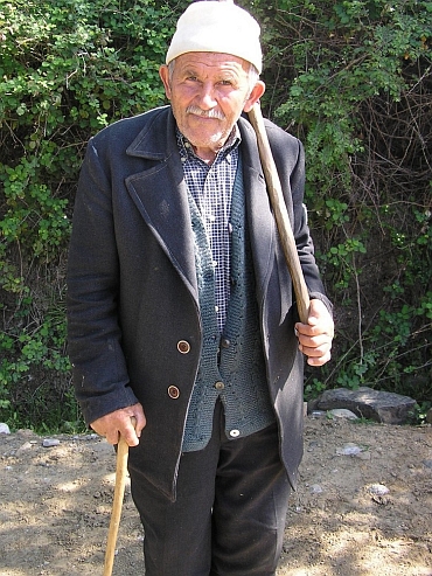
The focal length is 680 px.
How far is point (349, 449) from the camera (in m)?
3.75
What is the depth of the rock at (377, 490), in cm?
338.1
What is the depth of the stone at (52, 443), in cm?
394.1
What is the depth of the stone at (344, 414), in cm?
427.3
